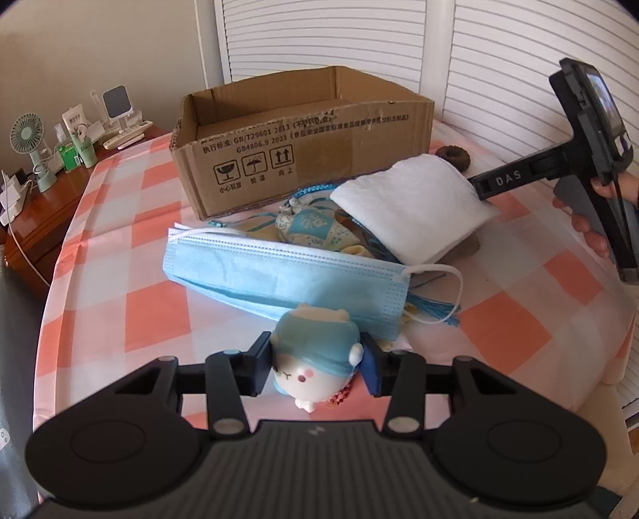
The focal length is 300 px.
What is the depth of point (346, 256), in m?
0.170
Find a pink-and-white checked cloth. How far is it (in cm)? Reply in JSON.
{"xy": [549, 314], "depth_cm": 17.2}
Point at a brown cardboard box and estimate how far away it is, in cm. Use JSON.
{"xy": [251, 141], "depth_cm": 22.2}
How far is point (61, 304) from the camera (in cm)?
19.8
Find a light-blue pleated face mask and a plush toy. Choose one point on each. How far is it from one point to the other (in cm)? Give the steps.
Light-blue pleated face mask: at (262, 278), depth: about 18.6 cm
Plush toy: at (318, 352), depth: about 12.2 cm
Difference across the image: about 4.5 cm
Depth difference = 18.6 - 12.2 = 6.4 cm
Total distance = sqrt(difference across the image^2 + depth difference^2) = sqrt(4.5^2 + 6.4^2) = 7.8 cm
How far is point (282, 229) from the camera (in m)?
0.213
